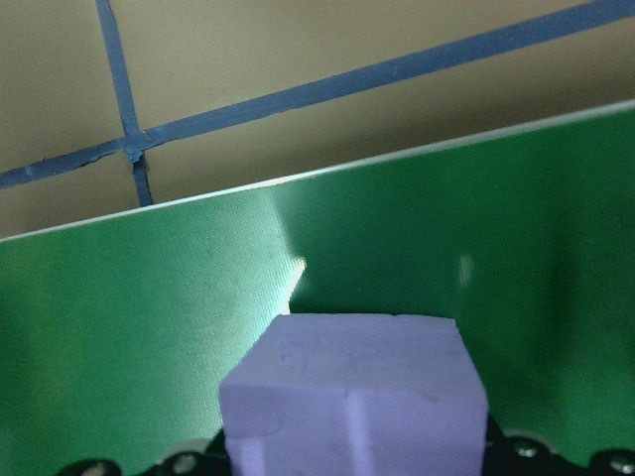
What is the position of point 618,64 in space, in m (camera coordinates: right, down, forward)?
(0.115, -0.067, 0.177)

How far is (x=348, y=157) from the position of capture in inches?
8.42

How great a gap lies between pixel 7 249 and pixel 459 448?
18.8 centimetres

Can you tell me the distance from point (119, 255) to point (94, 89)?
0.126 m

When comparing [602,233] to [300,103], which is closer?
[602,233]

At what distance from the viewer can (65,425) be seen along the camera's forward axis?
0.643 ft

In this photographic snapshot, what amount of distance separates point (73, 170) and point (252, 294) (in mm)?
167

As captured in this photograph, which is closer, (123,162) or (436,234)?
(436,234)

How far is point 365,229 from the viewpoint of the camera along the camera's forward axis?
0.144 m

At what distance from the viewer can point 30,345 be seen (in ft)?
0.639

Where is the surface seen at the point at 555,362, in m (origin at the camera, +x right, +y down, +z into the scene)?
(0.069, 0.037, 0.135)

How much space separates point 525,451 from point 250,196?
0.107 meters

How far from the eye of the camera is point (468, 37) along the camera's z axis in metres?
0.191

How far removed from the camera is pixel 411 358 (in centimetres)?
12.0

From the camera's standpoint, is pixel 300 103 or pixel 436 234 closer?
pixel 436 234

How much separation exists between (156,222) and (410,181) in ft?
0.302

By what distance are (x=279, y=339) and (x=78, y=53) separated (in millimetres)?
212

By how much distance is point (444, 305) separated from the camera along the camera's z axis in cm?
14.2

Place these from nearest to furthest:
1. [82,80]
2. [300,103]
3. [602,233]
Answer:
[602,233] → [300,103] → [82,80]

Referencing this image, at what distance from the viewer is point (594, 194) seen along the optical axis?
124 mm

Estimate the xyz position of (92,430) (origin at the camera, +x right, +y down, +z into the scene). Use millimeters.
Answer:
(-96, 81, 192)

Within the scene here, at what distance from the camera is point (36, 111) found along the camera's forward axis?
10.43 inches

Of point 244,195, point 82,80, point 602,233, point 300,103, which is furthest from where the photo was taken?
point 82,80
